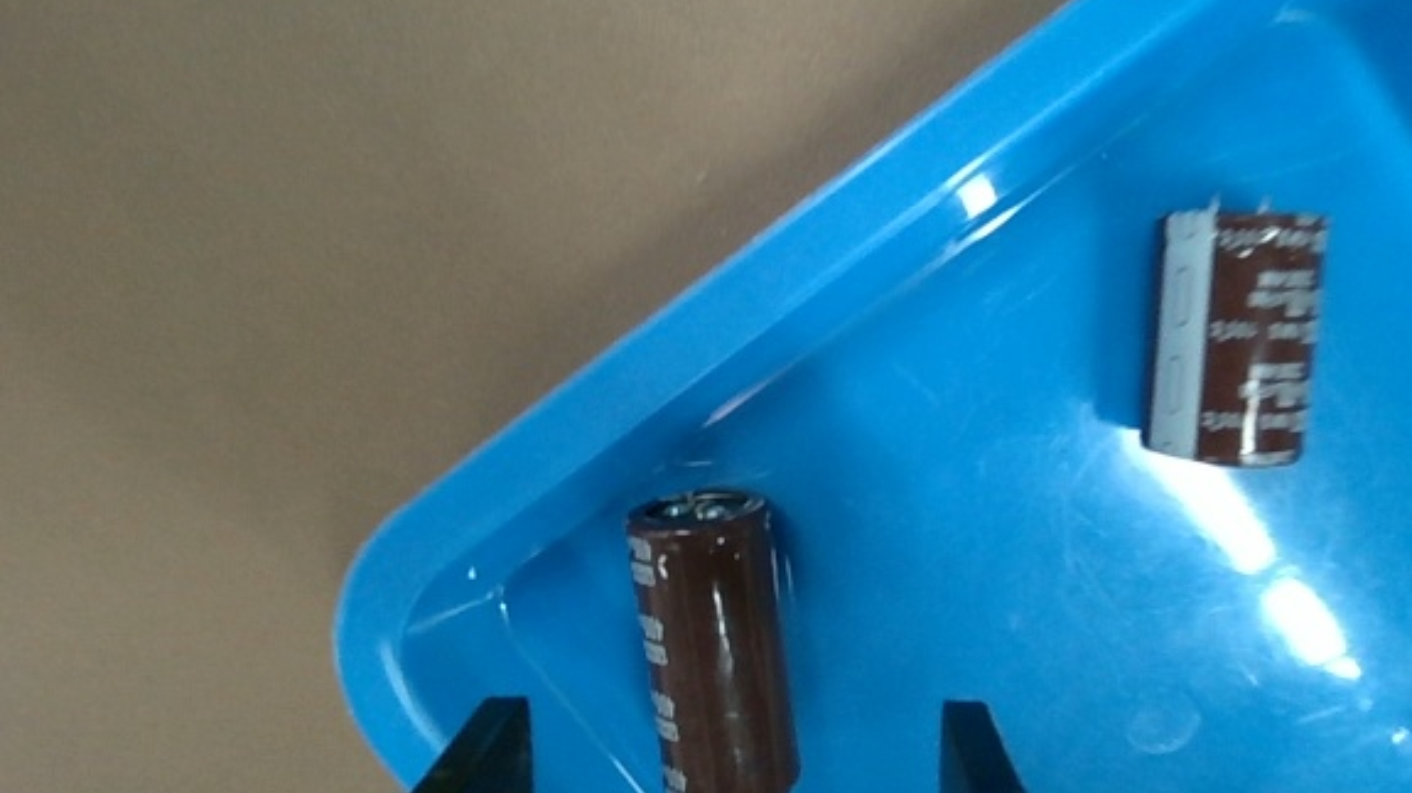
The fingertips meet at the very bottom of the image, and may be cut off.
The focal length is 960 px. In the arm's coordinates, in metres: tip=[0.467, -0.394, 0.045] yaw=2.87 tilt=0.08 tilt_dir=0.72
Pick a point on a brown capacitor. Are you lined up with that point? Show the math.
Brown capacitor: pixel (715, 651)
Where the gripper would land: (745, 714)
Gap right in the picture ≈ -0.005 m
Gap up in the picture ≈ 0.013 m
Picture right, in the arm's axes = (cos(yaw), sin(yaw)) = (cos(2.87), sin(2.87)) = (-0.963, 0.268)
Picture up, in the arm's axes = (-sin(yaw), cos(yaw)) = (-0.268, -0.963)
Move = gap right × picture right + gap up × picture up = -0.005 × (-0.963, 0.268) + 0.013 × (-0.268, -0.963) = (0.001, -0.014) m
Target = tip + move = (0.467, -0.394) + (0.001, -0.014) = (0.468, -0.408) m
Length of the move = √(0.001² + (-0.014)²) = 0.014 m
Lined up (within 0.02 m)? 0.014 < 0.02, so yes
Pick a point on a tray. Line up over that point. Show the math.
Tray: pixel (811, 254)
Where the gripper would land: (745, 714)
Gap right in the picture ≈ 0.015 m
Gap up in the picture ≈ 0.088 m
Picture right, in the arm's axes = (cos(yaw), sin(yaw)) = (cos(2.87), sin(2.87)) = (-0.963, 0.268)
Picture up, in the arm's axes = (-sin(yaw), cos(yaw)) = (-0.268, -0.963)
Move = gap right × picture right + gap up × picture up = 0.015 × (-0.963, 0.268) + 0.088 × (-0.268, -0.963) = (-0.038, -0.081) m
Target = tip + move = (0.467, -0.394) + (-0.038, -0.081) = (0.429, -0.475) m
Length of the move = √((-0.038)² + (-0.081)²) = 0.089 m
Lined up before the move (within 0.02 m)? 0.089 ≥ 0.02, so no
